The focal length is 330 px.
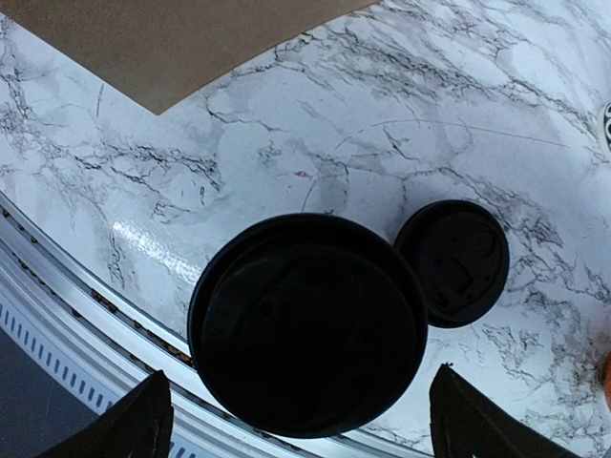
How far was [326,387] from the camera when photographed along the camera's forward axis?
0.101 metres

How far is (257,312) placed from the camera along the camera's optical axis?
99 mm

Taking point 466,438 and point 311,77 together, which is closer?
point 466,438

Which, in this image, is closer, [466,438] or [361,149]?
[466,438]

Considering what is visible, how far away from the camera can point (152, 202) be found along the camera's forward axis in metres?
0.222

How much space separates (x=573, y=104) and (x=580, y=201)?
8.9 centimetres

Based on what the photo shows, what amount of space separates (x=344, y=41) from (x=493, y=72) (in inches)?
4.87

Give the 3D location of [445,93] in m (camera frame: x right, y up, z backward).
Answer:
(0.110, 0.098, -0.215)

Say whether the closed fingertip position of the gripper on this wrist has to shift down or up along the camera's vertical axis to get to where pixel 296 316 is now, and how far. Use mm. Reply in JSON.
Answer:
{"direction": "up", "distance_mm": 24}

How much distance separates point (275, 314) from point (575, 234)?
275 millimetres

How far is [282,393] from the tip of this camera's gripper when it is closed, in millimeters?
11

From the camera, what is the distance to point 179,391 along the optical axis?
0.751 ft

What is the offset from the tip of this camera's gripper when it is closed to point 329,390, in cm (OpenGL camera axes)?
(1.0, -0.3, -0.7)

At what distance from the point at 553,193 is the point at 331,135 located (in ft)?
0.627

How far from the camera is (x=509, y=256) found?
0.714 feet

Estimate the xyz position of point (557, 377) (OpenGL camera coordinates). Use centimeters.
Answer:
(24.4, -14.2, -22.0)

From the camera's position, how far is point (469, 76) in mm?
214

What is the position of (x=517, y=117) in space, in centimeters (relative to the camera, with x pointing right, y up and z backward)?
(17.7, 8.7, -21.4)

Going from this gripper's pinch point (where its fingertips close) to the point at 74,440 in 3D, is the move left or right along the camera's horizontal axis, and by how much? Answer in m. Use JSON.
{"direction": "left", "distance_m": 0.052}

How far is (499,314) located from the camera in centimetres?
21.9

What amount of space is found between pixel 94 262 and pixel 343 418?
217mm

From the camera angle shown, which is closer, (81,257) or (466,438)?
(466,438)

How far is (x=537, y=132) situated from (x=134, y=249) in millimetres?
331

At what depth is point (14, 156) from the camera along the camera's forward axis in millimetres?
224

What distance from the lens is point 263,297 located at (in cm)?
9.8
